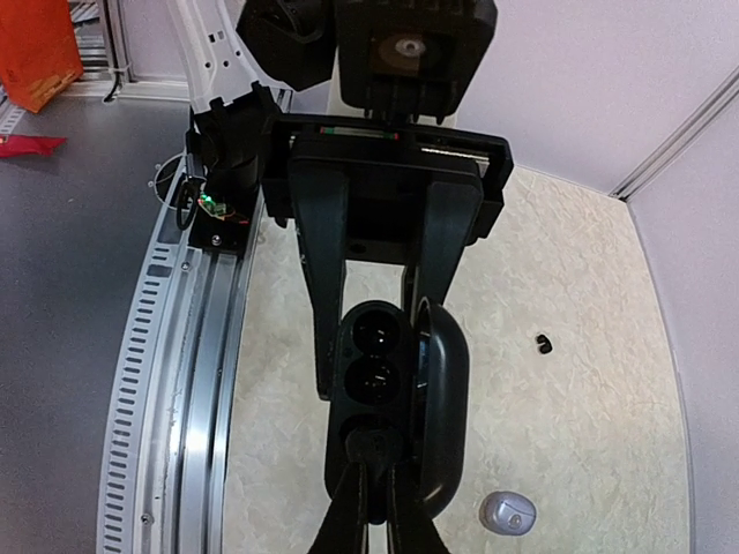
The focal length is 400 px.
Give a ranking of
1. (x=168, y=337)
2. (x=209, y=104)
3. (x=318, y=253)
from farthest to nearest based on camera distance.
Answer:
(x=168, y=337), (x=209, y=104), (x=318, y=253)

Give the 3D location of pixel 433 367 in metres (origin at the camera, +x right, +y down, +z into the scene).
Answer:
(0.016, 0.023, 0.097)

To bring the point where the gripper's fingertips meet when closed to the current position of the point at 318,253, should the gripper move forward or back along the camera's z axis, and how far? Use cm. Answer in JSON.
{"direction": "forward", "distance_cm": 3.4}

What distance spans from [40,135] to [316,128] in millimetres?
588

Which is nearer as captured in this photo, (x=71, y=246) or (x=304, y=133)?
(x=304, y=133)

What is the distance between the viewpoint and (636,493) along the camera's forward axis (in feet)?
1.39

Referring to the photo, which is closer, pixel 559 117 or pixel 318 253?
pixel 318 253

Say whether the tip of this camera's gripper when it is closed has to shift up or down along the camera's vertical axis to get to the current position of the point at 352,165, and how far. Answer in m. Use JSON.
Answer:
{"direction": "up", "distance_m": 0.091}

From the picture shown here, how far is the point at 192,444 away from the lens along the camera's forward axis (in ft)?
1.09

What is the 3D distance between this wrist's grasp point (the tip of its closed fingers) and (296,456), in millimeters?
302

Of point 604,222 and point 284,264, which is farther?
point 604,222

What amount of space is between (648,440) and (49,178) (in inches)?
37.85

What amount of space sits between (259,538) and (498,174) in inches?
14.49

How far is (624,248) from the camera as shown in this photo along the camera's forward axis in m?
0.64

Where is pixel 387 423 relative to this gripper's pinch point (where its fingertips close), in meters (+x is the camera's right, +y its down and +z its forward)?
(0.003, -0.011, 0.013)

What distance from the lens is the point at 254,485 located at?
333 mm

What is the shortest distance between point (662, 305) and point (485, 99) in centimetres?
51.2

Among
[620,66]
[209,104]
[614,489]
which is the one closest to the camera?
[209,104]

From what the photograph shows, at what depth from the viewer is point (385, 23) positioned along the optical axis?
0.07m

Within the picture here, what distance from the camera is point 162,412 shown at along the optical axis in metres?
0.34

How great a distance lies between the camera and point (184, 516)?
0.30m

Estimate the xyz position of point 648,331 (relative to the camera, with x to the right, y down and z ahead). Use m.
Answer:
(0.484, 0.098, 0.566)

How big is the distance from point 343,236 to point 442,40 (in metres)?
0.07

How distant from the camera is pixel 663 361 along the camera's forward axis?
21.53 inches

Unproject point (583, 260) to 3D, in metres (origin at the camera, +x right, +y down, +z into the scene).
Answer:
(0.355, -0.026, 0.593)

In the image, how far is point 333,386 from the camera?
0.366 ft

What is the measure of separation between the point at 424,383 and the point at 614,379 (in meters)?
0.55
